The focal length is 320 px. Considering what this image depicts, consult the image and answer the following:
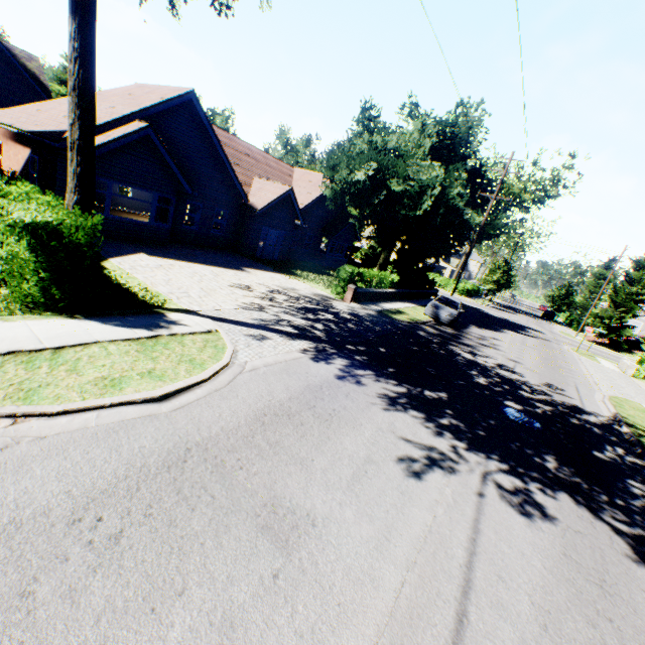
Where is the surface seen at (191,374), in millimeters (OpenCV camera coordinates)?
(-2545, 1012, 6289)

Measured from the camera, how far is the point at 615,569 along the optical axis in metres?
4.96

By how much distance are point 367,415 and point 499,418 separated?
4582 mm

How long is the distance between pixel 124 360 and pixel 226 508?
3650mm

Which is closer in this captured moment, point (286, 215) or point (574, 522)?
point (574, 522)

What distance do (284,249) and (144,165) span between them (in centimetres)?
1170

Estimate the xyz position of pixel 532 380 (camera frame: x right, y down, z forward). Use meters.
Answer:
(9.31, 2.57, 14.29)

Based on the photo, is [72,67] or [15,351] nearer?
[15,351]

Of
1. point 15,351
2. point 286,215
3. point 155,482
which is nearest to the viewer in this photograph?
point 155,482

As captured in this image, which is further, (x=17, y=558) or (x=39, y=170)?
(x=39, y=170)

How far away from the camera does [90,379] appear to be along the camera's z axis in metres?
5.24

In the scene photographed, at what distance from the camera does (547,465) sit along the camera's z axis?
7430 mm

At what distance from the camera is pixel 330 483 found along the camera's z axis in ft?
15.9

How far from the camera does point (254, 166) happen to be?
25031mm

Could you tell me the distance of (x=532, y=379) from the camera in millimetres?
14461

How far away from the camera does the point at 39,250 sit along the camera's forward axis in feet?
20.9

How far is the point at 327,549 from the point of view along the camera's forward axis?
383 cm

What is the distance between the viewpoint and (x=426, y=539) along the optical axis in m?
4.40

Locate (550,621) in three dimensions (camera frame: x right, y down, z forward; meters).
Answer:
(2.72, 3.56, 3.84)

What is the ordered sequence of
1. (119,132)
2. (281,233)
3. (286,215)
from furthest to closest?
(281,233), (286,215), (119,132)

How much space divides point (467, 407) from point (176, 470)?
777cm

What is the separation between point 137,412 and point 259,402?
207 cm

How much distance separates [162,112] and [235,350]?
48.1 feet
